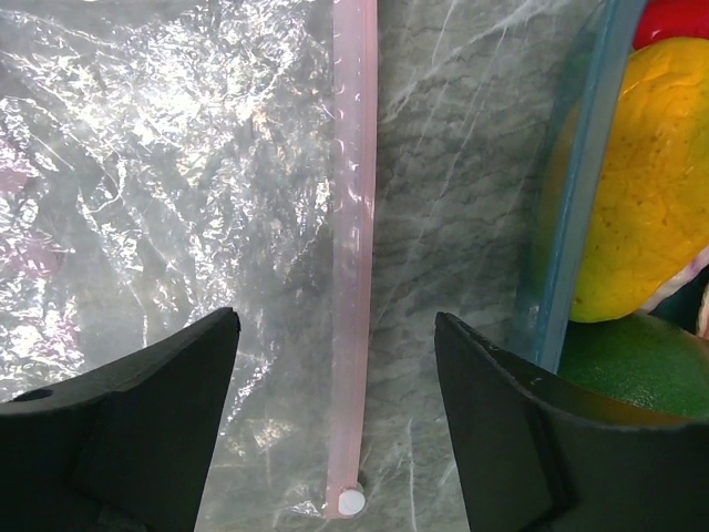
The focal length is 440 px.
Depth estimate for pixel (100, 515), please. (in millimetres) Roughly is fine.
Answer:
75
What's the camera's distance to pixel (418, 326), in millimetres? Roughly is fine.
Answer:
219
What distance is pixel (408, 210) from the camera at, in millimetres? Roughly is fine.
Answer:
203
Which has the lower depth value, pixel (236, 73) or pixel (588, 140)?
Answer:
pixel (588, 140)
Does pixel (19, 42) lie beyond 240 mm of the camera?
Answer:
no
